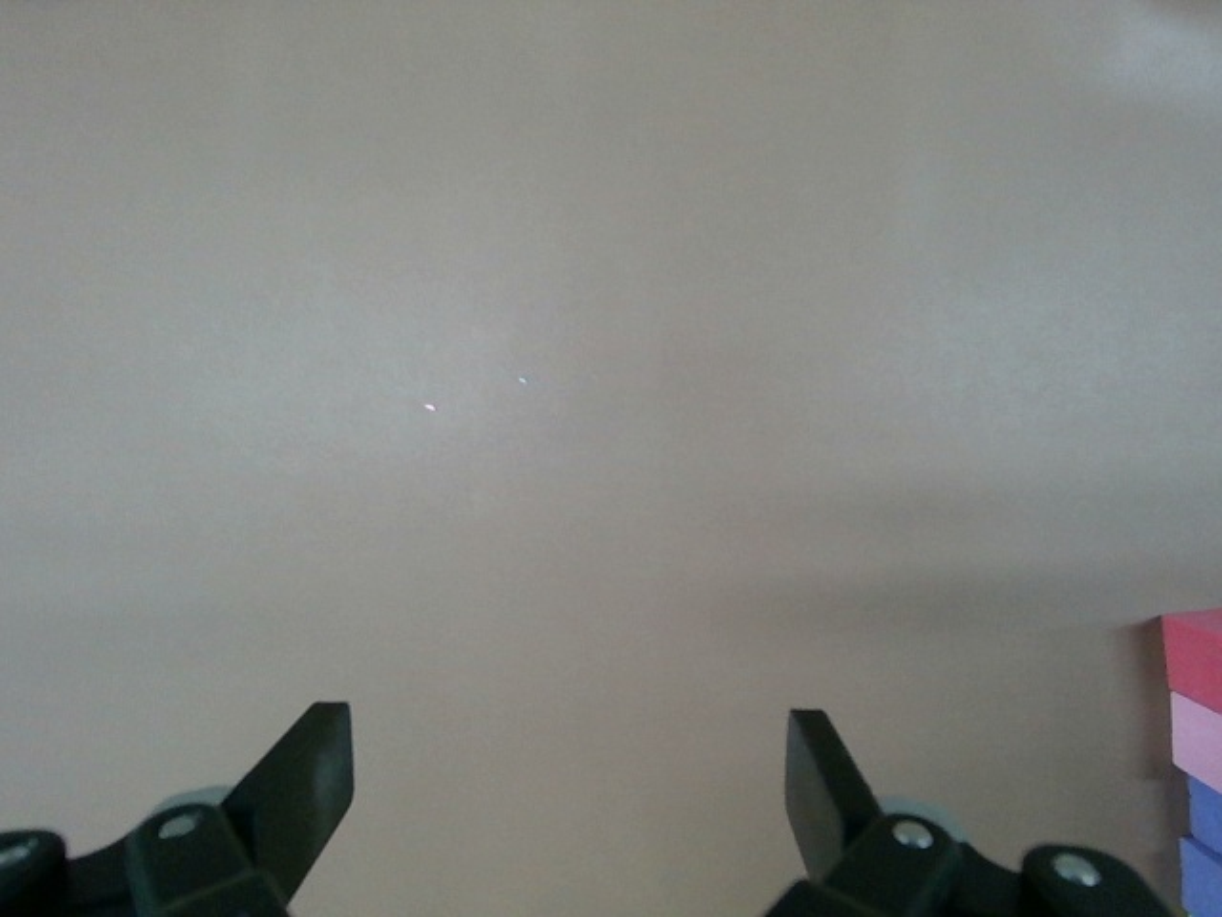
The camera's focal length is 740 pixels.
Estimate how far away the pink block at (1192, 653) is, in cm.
55.5
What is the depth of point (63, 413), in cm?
59.5
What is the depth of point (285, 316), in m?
0.585
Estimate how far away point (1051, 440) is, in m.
0.574
